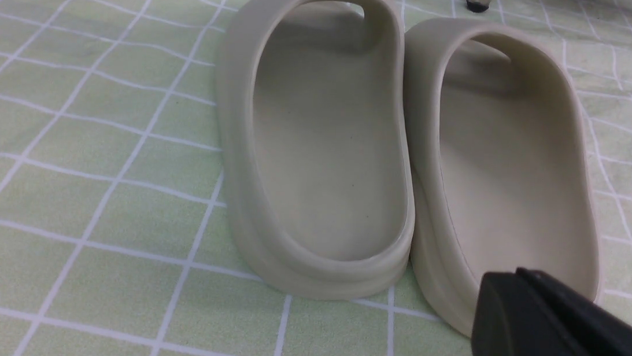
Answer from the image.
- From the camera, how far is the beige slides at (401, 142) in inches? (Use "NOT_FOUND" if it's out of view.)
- 10.5 inches
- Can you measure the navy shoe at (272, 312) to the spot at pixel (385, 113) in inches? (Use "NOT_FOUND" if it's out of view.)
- NOT_FOUND
